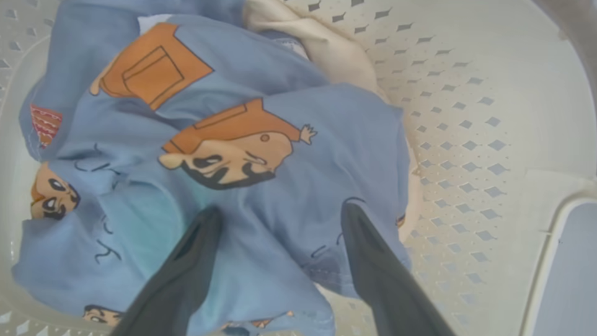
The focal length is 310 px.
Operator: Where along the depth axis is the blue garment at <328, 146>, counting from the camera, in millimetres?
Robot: Approximately 109 mm
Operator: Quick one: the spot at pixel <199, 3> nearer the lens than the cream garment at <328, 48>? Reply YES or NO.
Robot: YES
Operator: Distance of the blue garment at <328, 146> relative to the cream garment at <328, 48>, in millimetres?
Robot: Approximately 57 mm
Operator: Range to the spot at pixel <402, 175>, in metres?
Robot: Approximately 0.134 m
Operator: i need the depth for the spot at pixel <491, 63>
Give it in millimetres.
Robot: Approximately 137 mm
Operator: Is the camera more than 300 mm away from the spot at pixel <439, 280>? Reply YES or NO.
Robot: NO
